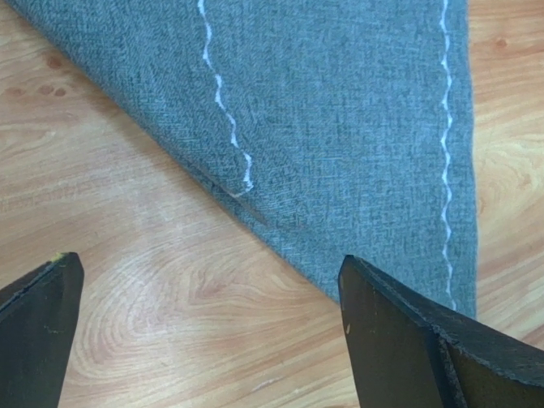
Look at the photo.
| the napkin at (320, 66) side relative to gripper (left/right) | right |
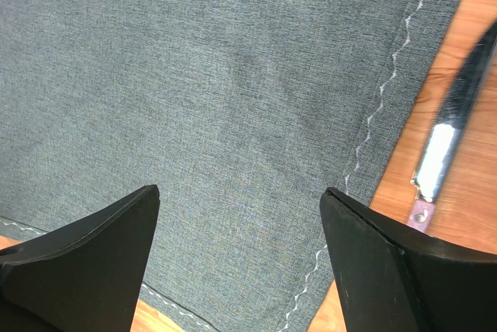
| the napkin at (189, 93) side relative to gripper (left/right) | left |
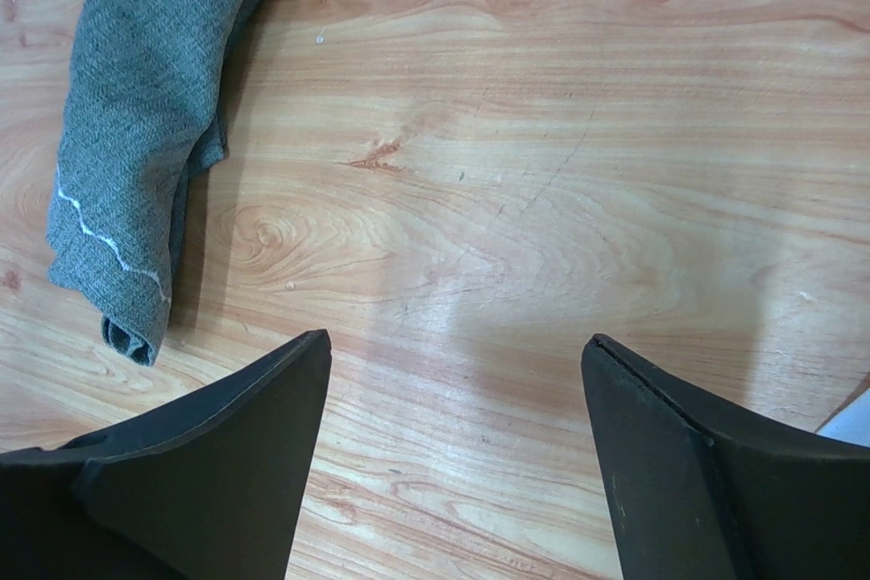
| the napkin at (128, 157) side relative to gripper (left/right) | left |
